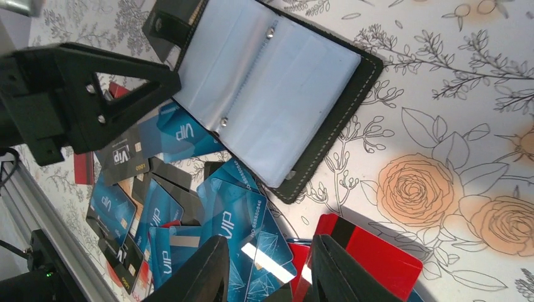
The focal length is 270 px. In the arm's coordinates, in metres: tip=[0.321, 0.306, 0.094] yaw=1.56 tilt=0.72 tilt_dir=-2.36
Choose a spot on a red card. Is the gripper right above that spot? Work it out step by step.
Red card: pixel (371, 258)
Spot straight below the gripper: (346, 213)
Gap right in the picture ≈ 0.016 m
Gap up in the picture ≈ -0.022 m
Picture right, in the arm's axes = (cos(yaw), sin(yaw)) = (cos(1.56), sin(1.56)) = (0.011, 1.000)
Picture up, in the arm's axes = (-sin(yaw), cos(yaw)) = (-1.000, 0.011)
Move = gap right × picture right + gap up × picture up = 0.016 × (0.011, 1.000) + (-0.022) × (-1.000, 0.011) = (0.022, 0.016) m
Target = tip + move = (0.321, 0.306) + (0.022, 0.016) = (0.343, 0.322) m
Distance to move = √(0.022² + 0.016²) = 0.027 m
Lined up (within 0.02 m)? 0.027 ≥ 0.02, so no
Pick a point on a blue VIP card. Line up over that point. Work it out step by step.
Blue VIP card: pixel (242, 220)
Spot straight below the gripper: (346, 213)
Gap right in the picture ≈ -0.076 m
Gap up in the picture ≈ -0.012 m
Picture right, in the arm's axes = (cos(yaw), sin(yaw)) = (cos(1.56), sin(1.56)) = (0.011, 1.000)
Picture up, in the arm's axes = (-sin(yaw), cos(yaw)) = (-1.000, 0.011)
Move = gap right × picture right + gap up × picture up = -0.076 × (0.011, 1.000) + (-0.012) × (-1.000, 0.011) = (0.011, -0.076) m
Target = tip + move = (0.321, 0.306) + (0.011, -0.076) = (0.332, 0.230) m
Distance to move = √(0.011² + (-0.076)²) = 0.077 m
Lined up before the move (within 0.02 m)? 0.077 ≥ 0.02, so no
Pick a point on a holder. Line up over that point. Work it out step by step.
Holder: pixel (271, 82)
Spot straight below the gripper: (346, 213)
Gap right in the picture ≈ -0.044 m
Gap up in the picture ≈ 0.085 m
Picture right, in the arm's axes = (cos(yaw), sin(yaw)) = (cos(1.56), sin(1.56)) = (0.011, 1.000)
Picture up, in the arm's axes = (-sin(yaw), cos(yaw)) = (-1.000, 0.011)
Move = gap right × picture right + gap up × picture up = -0.044 × (0.011, 1.000) + 0.085 × (-1.000, 0.011) = (-0.085, -0.043) m
Target = tip + move = (0.321, 0.306) + (-0.085, -0.043) = (0.236, 0.263) m
Distance to move = √((-0.085)² + (-0.043)²) = 0.095 m
Lined up before the move (within 0.02 m)? 0.095 ≥ 0.02, so no
